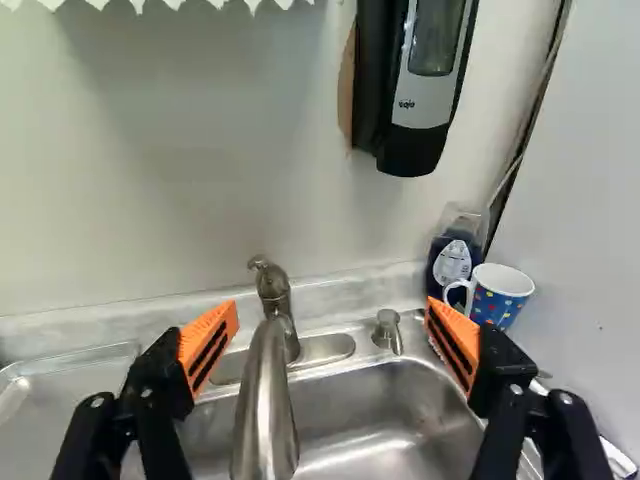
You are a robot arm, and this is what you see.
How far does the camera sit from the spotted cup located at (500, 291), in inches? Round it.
Looks like 15 in.

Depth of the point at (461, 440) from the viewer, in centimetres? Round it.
Maybe 38 cm.

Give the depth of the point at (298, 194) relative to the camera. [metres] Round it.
0.40 m.

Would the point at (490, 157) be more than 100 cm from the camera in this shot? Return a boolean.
false

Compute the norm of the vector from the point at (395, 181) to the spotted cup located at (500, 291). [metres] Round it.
About 0.25 m apart.

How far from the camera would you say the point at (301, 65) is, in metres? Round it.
Estimated at 0.31 m.

